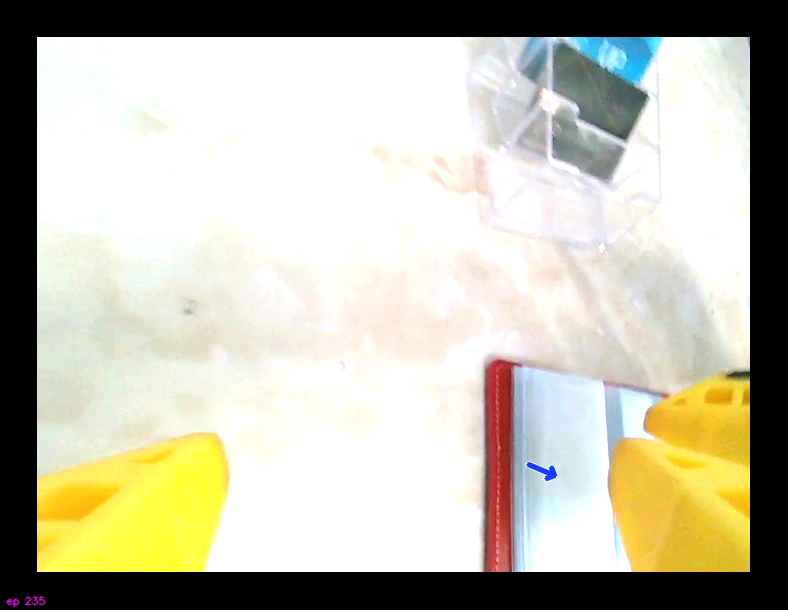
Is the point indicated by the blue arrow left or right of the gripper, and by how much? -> 6.5 cm to the right.
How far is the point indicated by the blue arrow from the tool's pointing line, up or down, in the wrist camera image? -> Around 10.4 cm down, I think.
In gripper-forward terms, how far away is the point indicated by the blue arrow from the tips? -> Still 9.1 cm.
